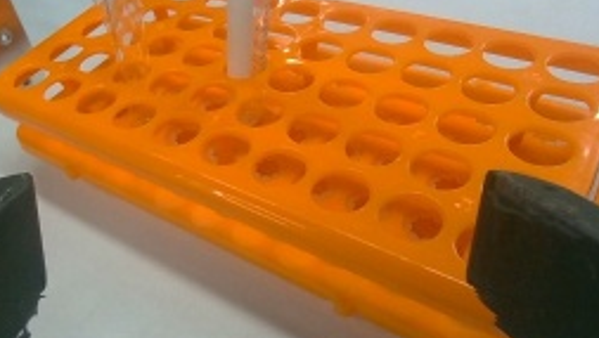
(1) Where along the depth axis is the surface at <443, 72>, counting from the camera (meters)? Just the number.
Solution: 0.205
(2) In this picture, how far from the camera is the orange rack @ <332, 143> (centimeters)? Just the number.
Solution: 18.0
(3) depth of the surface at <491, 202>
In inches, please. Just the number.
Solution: 3.7
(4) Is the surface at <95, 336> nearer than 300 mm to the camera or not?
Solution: yes
